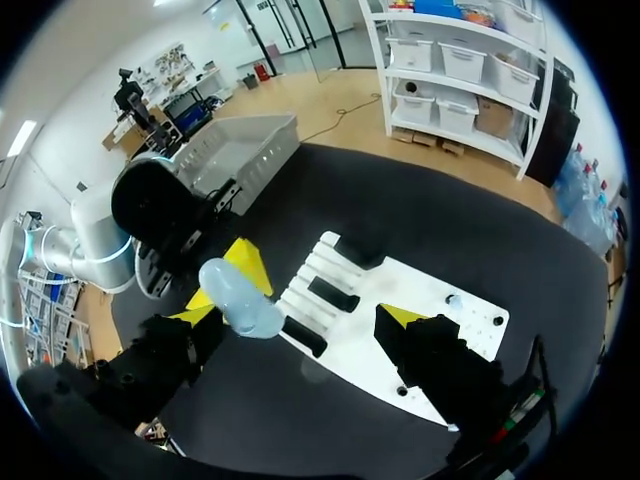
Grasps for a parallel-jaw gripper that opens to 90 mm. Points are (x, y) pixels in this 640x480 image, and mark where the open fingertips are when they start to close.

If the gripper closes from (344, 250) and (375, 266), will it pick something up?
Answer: No

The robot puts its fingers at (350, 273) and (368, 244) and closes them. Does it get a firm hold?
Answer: Yes

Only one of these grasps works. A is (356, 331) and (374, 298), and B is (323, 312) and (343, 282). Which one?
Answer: B

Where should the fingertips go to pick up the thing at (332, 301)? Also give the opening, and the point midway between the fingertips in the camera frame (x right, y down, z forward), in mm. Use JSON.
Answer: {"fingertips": [[326, 312], [344, 283]], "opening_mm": 42, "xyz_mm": [34, 79, 247]}

